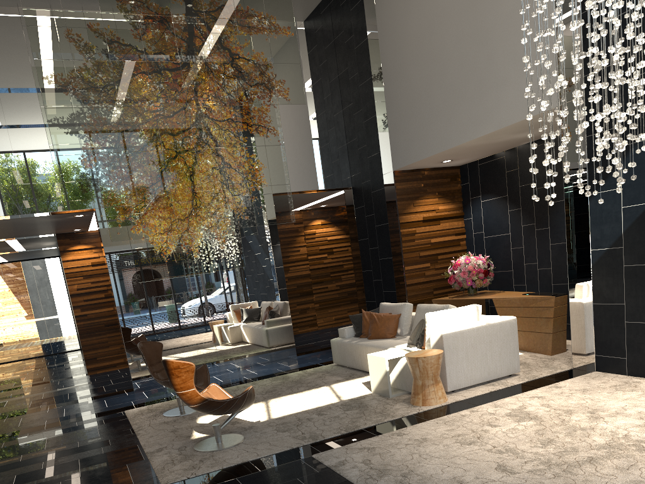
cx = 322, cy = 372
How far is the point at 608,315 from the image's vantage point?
5.62 metres

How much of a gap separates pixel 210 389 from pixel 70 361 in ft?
32.6

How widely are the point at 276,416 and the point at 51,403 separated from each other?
458cm

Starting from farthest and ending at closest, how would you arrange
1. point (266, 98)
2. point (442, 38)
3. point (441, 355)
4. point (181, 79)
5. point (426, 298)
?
point (426, 298) > point (266, 98) > point (181, 79) > point (442, 38) > point (441, 355)

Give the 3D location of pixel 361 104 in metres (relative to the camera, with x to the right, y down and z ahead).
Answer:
(0.64, -4.40, 8.91)

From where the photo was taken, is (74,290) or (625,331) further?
(74,290)

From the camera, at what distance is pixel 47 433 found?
21.7ft

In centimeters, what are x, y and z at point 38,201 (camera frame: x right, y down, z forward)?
(-404, -243, 771)

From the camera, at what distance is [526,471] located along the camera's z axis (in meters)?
3.67

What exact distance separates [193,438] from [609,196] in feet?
15.7

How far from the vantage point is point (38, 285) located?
15849mm

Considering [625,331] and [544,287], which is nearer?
[625,331]

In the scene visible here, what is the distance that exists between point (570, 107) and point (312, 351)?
573 cm

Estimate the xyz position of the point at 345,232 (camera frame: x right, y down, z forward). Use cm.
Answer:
(55, -335, 1297)

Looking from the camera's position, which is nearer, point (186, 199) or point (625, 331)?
point (625, 331)

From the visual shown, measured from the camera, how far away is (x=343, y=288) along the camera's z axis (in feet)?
43.2

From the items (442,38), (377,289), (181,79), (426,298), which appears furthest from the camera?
(377,289)

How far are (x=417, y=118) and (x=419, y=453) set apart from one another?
5.49 meters

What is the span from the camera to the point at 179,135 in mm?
7522

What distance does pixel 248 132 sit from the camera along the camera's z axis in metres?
7.92

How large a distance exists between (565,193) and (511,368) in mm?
1952

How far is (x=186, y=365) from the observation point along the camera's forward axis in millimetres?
4733

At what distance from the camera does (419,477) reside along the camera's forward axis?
12.5 feet
